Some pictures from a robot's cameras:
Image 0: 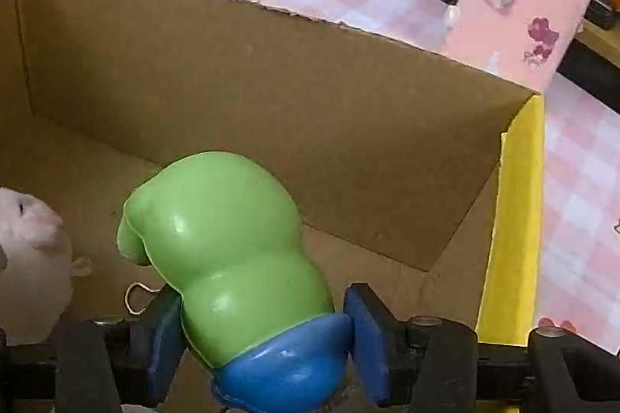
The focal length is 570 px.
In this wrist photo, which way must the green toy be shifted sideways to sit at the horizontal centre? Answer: right
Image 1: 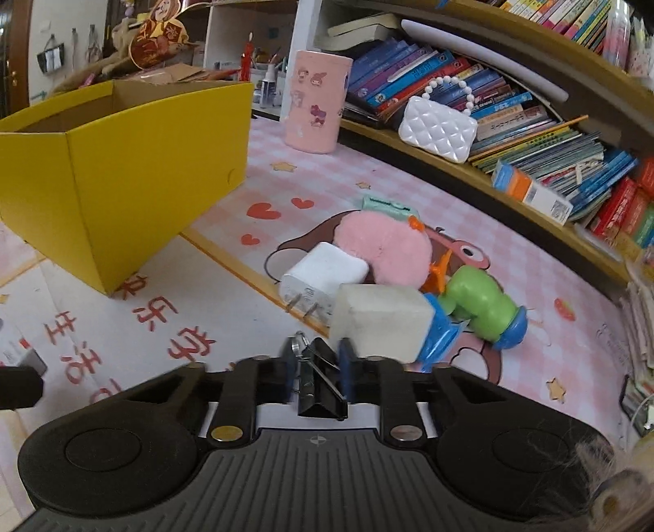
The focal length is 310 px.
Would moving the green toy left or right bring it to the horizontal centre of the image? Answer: left
